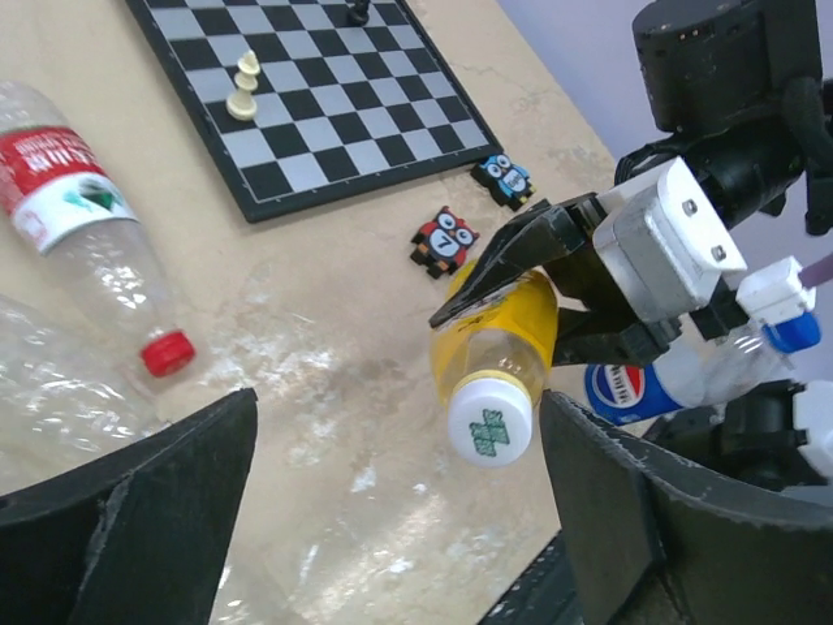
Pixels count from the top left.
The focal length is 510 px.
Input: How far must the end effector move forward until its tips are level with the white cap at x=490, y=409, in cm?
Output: 1.2 cm
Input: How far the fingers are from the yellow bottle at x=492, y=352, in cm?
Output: 6.4 cm
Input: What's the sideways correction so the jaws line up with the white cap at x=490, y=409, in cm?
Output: right 3.1 cm
